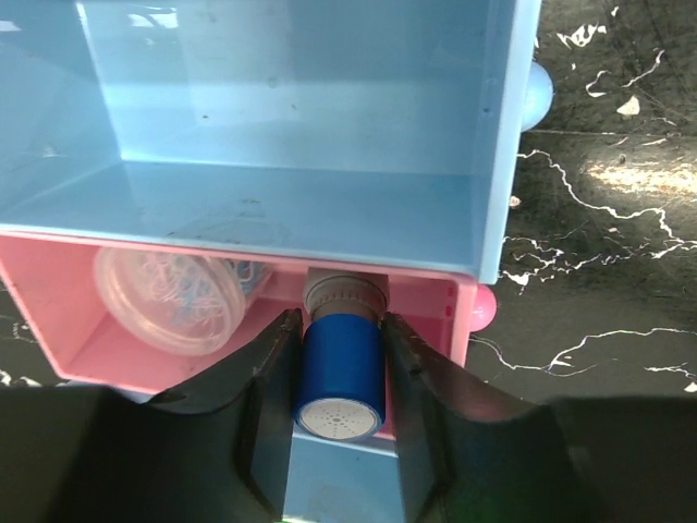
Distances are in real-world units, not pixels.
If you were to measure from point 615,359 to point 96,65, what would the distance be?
0.264 m

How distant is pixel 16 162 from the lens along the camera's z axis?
5.89 inches

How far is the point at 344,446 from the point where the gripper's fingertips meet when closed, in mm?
112

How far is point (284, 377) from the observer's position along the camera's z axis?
11.7cm

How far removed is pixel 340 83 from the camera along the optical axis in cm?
15.8

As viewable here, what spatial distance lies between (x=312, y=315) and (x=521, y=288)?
10.3 cm

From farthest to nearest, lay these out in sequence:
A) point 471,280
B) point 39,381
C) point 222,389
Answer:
point 39,381 > point 471,280 > point 222,389

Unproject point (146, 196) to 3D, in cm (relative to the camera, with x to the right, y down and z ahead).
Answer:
(-7.4, -2.5, 15.4)

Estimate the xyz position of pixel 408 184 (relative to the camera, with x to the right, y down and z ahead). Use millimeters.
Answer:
(22, -30, 158)

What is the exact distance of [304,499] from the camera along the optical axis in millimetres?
206

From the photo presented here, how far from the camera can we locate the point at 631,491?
0.030 meters

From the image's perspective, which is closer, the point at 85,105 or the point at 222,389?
the point at 222,389

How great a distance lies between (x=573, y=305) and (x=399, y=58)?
0.421 feet

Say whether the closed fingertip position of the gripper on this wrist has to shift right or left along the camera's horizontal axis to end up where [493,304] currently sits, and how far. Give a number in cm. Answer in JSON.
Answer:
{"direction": "right", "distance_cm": 5.4}

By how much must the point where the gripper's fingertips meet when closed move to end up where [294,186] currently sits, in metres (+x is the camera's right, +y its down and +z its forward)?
(-0.019, -0.049, 0.011)

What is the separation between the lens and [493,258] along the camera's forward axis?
100 millimetres

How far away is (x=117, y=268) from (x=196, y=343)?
4.2cm

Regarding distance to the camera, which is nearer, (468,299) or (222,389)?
(222,389)

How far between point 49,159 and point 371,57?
12.8 cm

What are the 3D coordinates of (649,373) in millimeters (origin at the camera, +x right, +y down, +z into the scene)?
(140, 50, 196)

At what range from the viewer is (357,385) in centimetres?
11.2

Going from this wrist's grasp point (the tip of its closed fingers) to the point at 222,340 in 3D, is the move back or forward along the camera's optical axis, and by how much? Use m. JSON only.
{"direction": "forward", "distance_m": 0.021}

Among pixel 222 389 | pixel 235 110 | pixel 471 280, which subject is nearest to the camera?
pixel 222 389

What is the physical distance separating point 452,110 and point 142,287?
0.135 m

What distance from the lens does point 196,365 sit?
7.13 inches

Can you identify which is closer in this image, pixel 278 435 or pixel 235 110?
pixel 278 435

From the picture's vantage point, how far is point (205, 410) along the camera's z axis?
0.062 metres
